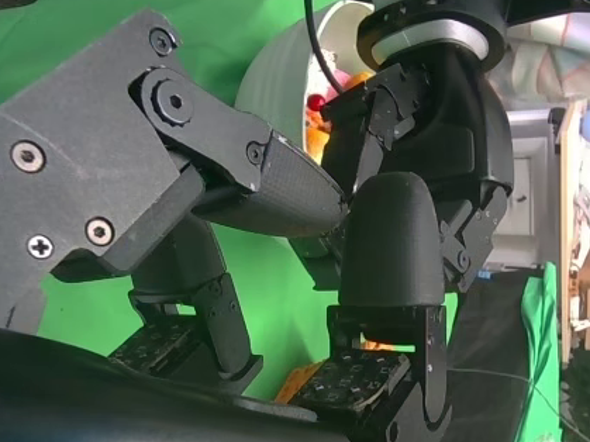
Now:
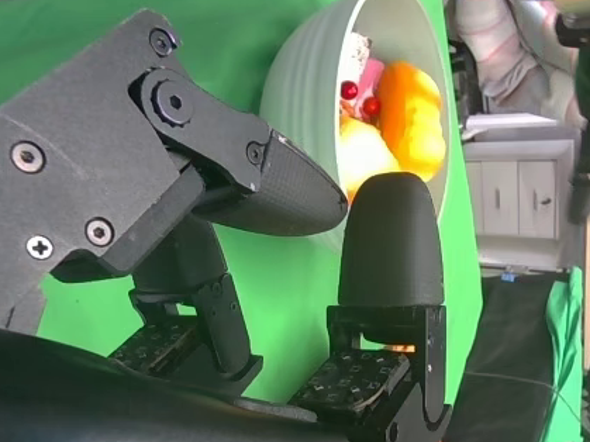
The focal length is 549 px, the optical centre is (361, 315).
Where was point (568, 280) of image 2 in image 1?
[542, 276]
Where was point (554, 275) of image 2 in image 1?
[528, 271]
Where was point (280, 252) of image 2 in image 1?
[256, 256]
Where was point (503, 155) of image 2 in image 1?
hidden
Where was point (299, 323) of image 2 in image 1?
[275, 323]
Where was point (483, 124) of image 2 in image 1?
hidden
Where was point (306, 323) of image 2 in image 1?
[282, 323]
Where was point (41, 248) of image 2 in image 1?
on the gripper
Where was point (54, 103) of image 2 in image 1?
on the gripper
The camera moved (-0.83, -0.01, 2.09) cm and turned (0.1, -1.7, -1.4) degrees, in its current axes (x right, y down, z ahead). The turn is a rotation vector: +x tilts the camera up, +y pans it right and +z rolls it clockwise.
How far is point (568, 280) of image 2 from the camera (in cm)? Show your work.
Same point in image 1: (542, 276)
Lens distortion: small
Without the rotation = (542, 276) rotated by (-0.1, 1.7, 1.4) degrees = (561, 281)
Disparity in x = 561 - 568 = -7 px, too small to triangulate
Depth ~ 132.8 cm
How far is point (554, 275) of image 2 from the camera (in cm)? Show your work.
Same point in image 1: (528, 271)
Lens distortion: small
Without the rotation = (528, 271) rotated by (-0.1, 1.7, 1.4) degrees = (547, 276)
Disparity in x = 547 - 554 = -7 px, too small to triangulate
Depth ~ 136.1 cm
